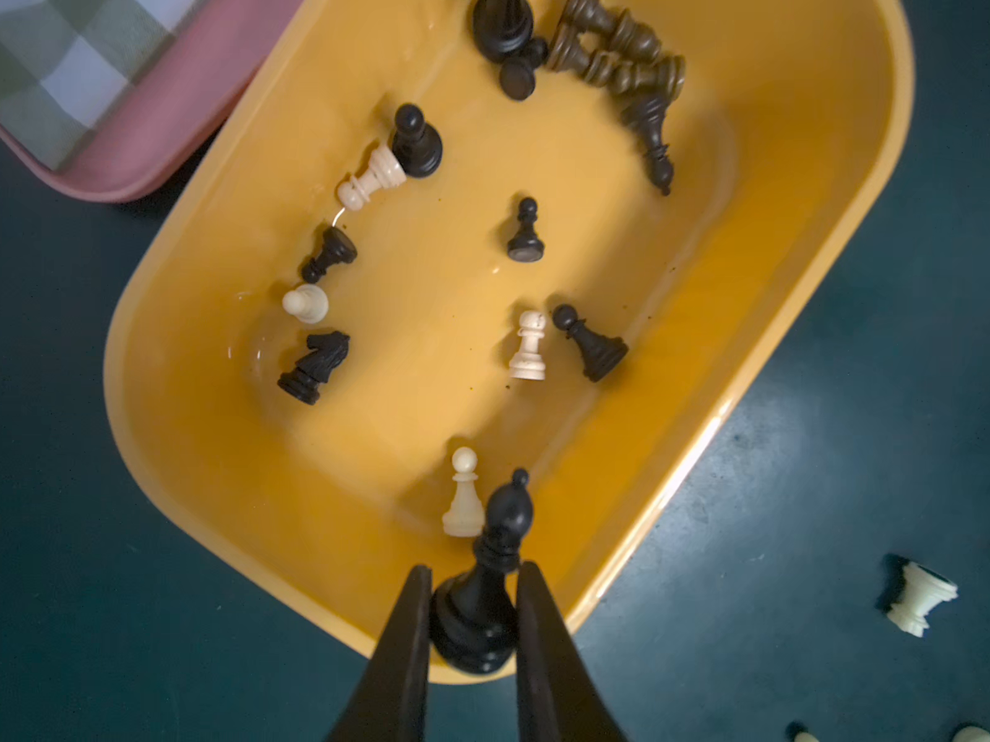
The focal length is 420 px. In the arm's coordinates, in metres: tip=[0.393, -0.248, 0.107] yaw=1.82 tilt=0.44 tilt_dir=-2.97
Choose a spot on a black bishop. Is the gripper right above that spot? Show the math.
Black bishop: at (500, 520)
Where the gripper would land: (472, 596)
Error right in the image ≈ 0.005 m
Error up in the image ≈ 0.021 m
Image right, in the arm's axes = (cos(yaw), sin(yaw)) = (cos(1.82), sin(1.82)) = (-0.247, 0.969)
Image up, in the arm's axes = (-sin(yaw), cos(yaw)) = (-0.969, -0.247)
Move = error right · image right + error up · image up = 0.005 · (-0.247, 0.969) + 0.021 · (-0.969, -0.247) = (-0.022, 0.000) m
Target = tip + move = (0.393, -0.248) + (-0.022, 0.000) = (0.371, -0.248) m
Length of the move = √((-0.022)² + 0.000²) = 0.022 m
Lined up (within 0.02 m)? 0.022 ≥ 0.02, so no
